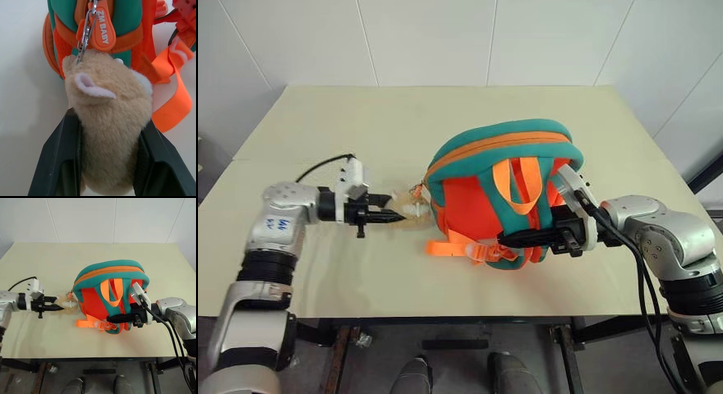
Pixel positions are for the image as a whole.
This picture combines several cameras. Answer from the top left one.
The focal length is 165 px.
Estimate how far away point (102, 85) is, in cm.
6.8
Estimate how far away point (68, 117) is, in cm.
6.9
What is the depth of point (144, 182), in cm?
6.1
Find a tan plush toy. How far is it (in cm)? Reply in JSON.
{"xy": [109, 124], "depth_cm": 6.4}
